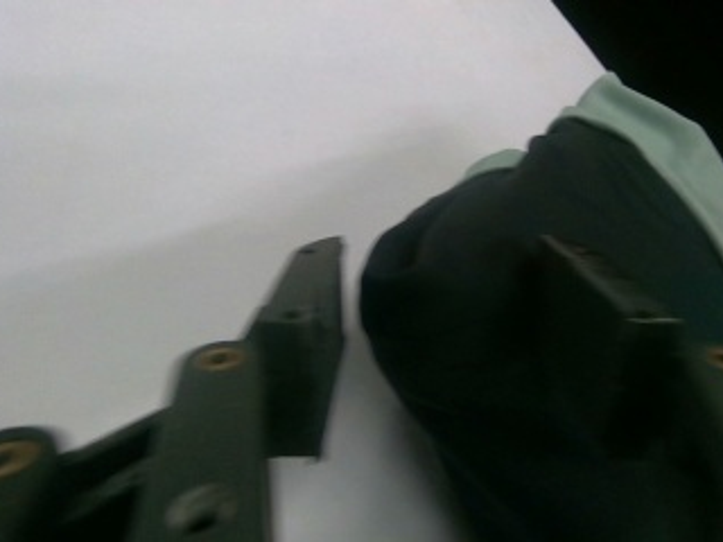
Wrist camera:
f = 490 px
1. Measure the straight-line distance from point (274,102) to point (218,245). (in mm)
Best guess: 74 millimetres.
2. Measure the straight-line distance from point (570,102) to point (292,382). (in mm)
Best guess: 365 millimetres.
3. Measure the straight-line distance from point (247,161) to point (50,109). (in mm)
Best guess: 57 millimetres.
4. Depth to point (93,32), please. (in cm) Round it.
Around 17 centimetres.
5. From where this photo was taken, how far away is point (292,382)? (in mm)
The camera is 77 millimetres from point (292,382).
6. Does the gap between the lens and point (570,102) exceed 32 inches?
No.
